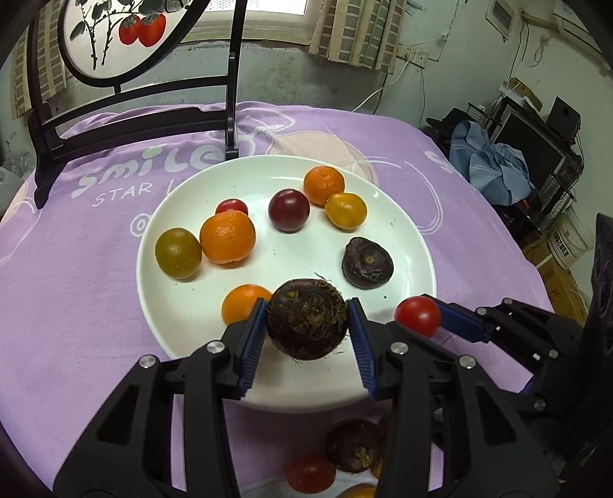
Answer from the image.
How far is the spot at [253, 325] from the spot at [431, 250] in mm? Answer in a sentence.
That's roughly 222 mm.
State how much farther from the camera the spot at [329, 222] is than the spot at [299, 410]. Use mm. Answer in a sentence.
I'd say 136 mm.
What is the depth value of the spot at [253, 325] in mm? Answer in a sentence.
The depth is 94 mm.
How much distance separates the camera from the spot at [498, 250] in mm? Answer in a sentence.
It's roughly 274 mm from the lens.
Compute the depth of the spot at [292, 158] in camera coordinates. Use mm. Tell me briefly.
Maybe 264 mm.
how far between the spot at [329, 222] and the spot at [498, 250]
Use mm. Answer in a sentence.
They're about 276 mm apart.
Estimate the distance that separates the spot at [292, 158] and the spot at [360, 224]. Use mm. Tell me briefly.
About 112 mm, straight-line.
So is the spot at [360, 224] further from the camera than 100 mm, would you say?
yes
